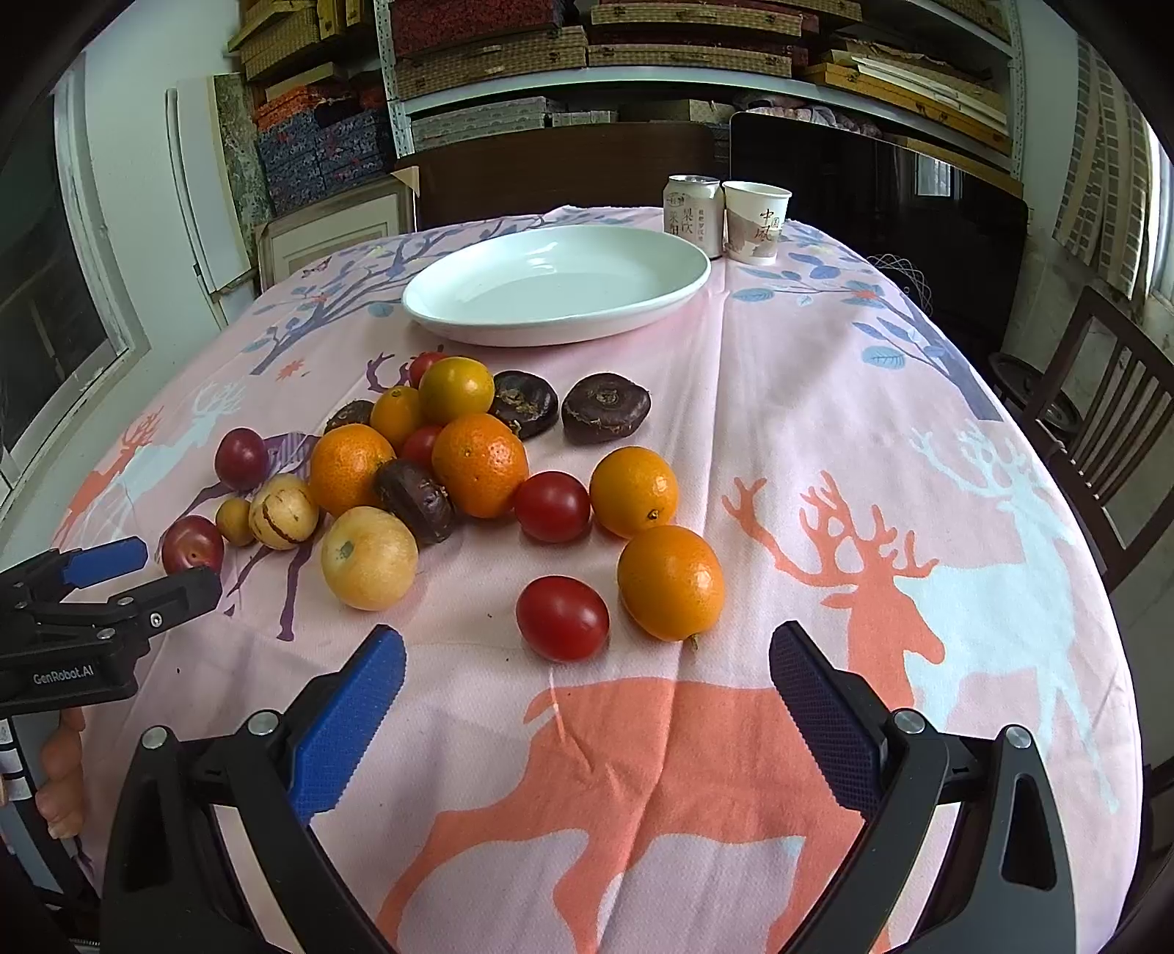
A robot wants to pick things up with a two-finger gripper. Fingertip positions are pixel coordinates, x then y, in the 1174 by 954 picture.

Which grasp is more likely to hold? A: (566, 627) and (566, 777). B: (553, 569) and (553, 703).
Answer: B

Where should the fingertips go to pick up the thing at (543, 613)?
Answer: [[562, 562], [575, 709]]

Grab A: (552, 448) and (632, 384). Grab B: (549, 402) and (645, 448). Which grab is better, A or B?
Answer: A

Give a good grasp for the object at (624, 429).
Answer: [[539, 459], [647, 379]]

